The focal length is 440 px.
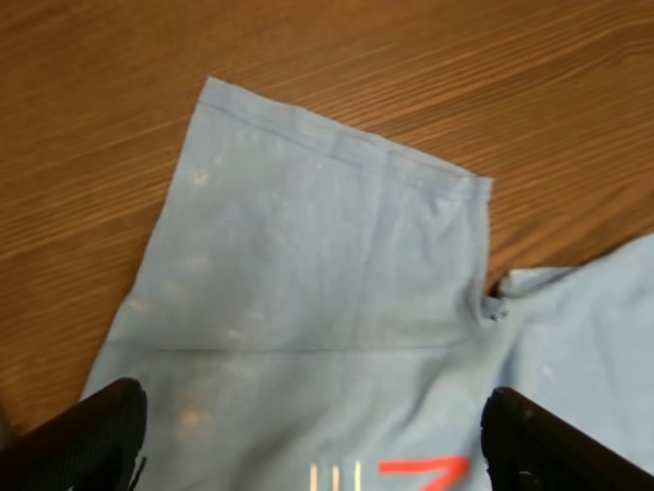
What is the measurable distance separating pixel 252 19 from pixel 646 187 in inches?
11.30

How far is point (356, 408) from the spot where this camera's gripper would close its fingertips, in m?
0.184

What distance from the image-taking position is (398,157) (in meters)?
0.283

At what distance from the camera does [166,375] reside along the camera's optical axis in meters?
0.253

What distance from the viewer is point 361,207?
10.90 inches

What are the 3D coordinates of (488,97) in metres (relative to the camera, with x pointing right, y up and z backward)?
(0.107, 0.098, -0.295)

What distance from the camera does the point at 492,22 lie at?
300mm

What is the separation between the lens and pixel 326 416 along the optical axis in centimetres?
26.4

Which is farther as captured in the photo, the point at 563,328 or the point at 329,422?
the point at 563,328

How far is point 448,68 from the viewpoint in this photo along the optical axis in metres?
0.293

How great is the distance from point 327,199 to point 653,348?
23.9 centimetres

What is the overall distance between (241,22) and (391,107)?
0.356ft

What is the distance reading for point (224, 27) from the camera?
0.903ft

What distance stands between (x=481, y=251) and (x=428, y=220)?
0.132 ft

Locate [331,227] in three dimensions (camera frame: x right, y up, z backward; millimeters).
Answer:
(3, 11, -274)

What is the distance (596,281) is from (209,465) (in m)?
0.270

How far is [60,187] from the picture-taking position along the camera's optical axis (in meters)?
0.254

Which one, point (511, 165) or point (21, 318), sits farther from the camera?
point (511, 165)

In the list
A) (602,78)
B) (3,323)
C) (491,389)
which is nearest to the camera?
(3,323)

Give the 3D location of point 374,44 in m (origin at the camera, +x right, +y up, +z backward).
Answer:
(0.030, 0.131, -0.287)

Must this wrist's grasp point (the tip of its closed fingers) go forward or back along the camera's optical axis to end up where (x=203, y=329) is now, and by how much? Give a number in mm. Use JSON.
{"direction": "forward", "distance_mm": 163}

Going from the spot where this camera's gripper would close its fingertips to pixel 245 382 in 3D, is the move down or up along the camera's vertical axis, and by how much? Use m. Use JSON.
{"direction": "down", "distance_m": 0.047}

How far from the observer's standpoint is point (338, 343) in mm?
268

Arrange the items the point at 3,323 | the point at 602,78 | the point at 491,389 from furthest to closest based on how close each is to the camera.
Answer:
the point at 602,78, the point at 491,389, the point at 3,323

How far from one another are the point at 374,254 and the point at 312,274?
0.040 metres

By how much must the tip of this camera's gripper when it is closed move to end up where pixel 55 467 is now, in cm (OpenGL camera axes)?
(-3.7, 0.2, 3.2)

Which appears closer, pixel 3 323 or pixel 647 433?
pixel 3 323
